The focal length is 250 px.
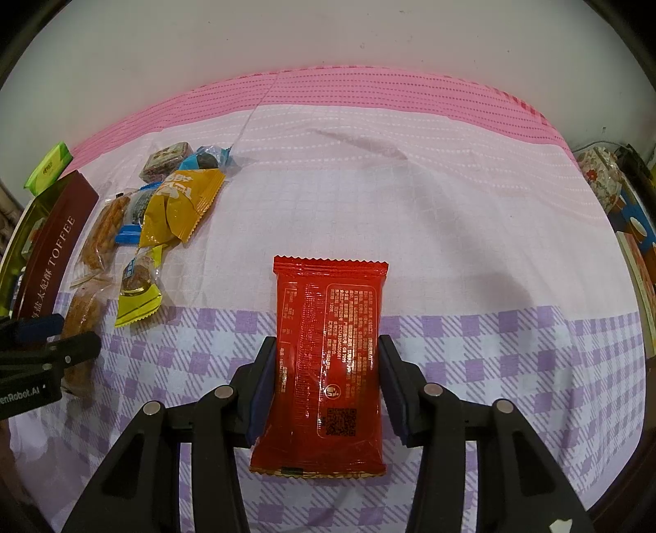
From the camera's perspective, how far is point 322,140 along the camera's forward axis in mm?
201

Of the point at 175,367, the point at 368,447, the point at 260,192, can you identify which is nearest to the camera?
the point at 368,447

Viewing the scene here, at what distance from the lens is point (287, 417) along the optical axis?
3.77 inches

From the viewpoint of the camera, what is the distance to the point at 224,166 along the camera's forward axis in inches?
7.21

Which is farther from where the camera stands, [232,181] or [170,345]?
[232,181]

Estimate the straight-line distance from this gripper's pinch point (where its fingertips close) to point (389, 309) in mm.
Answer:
39

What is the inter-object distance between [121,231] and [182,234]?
75 mm

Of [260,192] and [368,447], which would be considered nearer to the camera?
[368,447]

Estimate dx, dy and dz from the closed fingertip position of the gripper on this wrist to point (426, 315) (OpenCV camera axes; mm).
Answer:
(53, -17, 0)

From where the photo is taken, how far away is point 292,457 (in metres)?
0.09

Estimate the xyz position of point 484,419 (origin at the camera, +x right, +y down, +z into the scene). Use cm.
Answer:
(5.2, 4.6, 6.2)

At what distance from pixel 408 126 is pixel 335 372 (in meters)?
0.24

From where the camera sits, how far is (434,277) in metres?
0.14

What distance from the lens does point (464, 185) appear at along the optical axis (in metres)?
0.17

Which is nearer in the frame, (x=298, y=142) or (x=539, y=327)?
(x=539, y=327)

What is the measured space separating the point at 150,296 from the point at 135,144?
0.978ft

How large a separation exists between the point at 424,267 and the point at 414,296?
0.067 feet

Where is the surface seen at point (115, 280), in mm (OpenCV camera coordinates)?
(-165, 1, 148)

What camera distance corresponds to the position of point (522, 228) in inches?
6.02

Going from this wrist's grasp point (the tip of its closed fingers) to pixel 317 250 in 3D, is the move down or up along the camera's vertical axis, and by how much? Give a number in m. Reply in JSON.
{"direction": "up", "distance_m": 0.053}

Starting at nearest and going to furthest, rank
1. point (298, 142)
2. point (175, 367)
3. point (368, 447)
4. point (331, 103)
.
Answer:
1. point (368, 447)
2. point (175, 367)
3. point (298, 142)
4. point (331, 103)

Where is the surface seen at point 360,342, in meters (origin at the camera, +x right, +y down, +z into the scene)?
(0.016, 0.028, 0.111)

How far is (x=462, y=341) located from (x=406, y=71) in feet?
1.28

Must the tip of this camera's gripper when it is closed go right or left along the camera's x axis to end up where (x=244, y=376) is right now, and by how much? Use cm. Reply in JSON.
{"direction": "left", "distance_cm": 3.1}

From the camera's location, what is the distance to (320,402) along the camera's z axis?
9.9 centimetres

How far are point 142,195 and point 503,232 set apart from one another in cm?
28.3

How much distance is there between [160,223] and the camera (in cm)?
13.9
